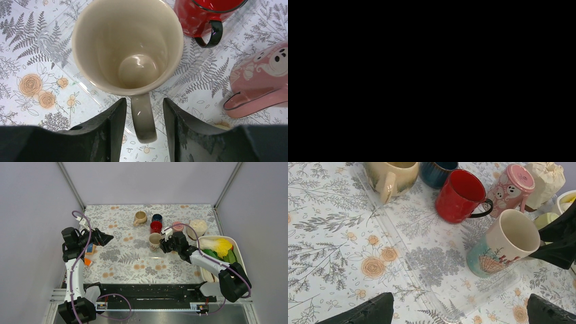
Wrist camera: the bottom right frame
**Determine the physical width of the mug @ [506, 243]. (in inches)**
3 inches

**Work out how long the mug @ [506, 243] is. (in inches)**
6 inches

